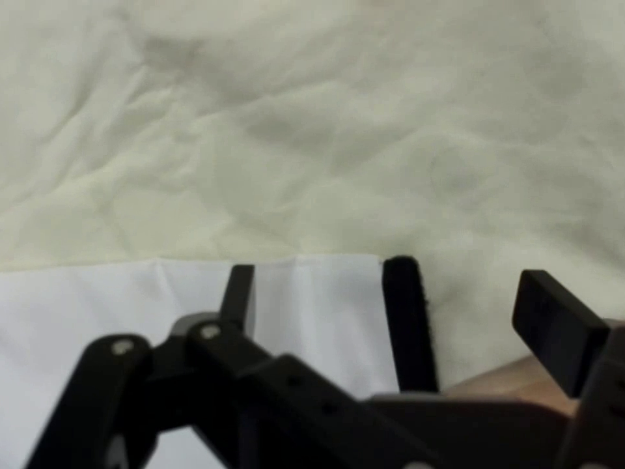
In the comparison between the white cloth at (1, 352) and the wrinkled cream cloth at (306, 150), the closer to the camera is the wrinkled cream cloth.
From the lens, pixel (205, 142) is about 23.3 cm away.
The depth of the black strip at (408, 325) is 20.4 cm.
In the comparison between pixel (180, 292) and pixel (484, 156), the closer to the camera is pixel (484, 156).
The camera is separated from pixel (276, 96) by 22.0 cm.
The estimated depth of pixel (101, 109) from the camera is 24.6 cm.
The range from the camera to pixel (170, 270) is 24.2 cm.
